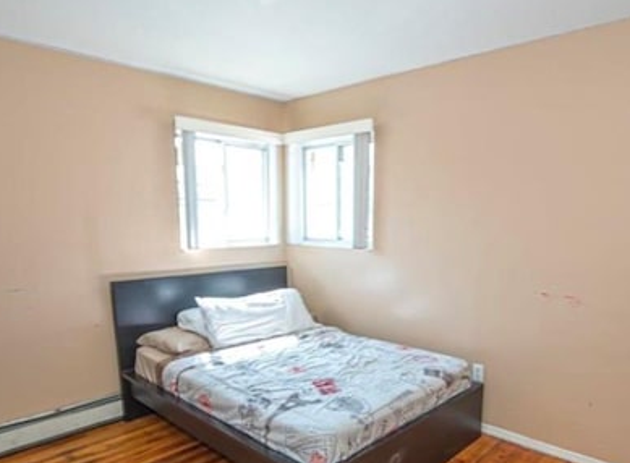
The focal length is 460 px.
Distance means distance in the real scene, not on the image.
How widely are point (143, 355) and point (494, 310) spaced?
2.32 meters

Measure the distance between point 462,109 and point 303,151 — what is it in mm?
1522

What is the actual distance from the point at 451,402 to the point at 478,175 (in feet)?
4.60

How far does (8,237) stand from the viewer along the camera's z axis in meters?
2.80

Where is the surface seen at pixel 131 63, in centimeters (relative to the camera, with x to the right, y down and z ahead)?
(-118, -107, 325)

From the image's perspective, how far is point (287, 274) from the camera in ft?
13.7

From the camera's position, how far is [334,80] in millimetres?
3518

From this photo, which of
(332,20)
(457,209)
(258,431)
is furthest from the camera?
(457,209)

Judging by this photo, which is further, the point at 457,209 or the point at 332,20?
the point at 457,209

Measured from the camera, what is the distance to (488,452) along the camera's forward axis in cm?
254

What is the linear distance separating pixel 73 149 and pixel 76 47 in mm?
588

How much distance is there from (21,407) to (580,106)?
3646 mm

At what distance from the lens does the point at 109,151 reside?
3.19 meters

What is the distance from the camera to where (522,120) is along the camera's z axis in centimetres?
266

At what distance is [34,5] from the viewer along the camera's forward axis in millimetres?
2442

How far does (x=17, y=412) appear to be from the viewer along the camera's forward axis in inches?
109

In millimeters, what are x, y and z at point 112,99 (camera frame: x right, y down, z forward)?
(-1294, -828, 3211)

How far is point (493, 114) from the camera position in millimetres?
2785

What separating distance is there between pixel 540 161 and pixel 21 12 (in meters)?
2.79

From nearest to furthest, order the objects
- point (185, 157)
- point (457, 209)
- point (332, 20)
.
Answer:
1. point (332, 20)
2. point (457, 209)
3. point (185, 157)

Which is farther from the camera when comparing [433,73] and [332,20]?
[433,73]

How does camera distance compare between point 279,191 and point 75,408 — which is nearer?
point 75,408

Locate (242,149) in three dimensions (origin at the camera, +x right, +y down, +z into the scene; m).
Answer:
(-0.59, -0.66, 4.01)
